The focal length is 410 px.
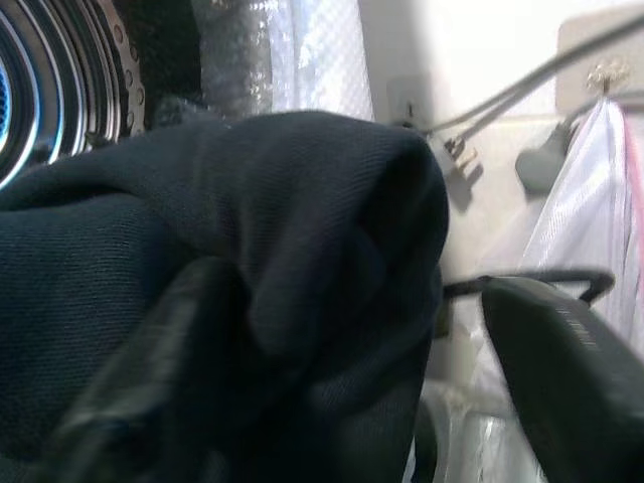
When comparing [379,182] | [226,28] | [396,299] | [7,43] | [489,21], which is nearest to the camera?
[379,182]

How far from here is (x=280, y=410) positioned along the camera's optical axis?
0.308ft

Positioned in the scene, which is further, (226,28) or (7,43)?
(7,43)

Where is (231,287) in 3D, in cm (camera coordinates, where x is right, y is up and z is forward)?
(-1.9, -0.9, 8.3)

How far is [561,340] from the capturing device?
69 mm

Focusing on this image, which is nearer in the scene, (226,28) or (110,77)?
(226,28)

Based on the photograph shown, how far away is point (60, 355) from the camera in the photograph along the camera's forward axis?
0.247ft

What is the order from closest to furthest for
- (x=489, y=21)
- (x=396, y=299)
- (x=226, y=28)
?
(x=396, y=299) < (x=226, y=28) < (x=489, y=21)

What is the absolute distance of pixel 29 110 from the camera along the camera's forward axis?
607 millimetres

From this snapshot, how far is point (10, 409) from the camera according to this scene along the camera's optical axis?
0.236 ft

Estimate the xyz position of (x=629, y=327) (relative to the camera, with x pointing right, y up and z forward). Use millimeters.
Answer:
(257, -71, 340)

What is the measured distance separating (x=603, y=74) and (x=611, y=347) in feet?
1.16

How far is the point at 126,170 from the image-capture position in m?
0.10

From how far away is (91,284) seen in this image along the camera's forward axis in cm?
8.0

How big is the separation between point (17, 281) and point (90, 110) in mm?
673

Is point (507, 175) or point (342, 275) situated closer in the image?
point (342, 275)

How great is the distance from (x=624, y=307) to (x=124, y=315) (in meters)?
0.39

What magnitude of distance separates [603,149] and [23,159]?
2.406 ft

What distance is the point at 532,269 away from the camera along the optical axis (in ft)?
1.16

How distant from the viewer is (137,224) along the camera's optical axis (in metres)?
0.09

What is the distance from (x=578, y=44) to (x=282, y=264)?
37.6 cm

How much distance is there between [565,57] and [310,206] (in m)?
0.37

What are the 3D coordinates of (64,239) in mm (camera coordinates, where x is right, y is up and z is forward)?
(-54, 1, 84)
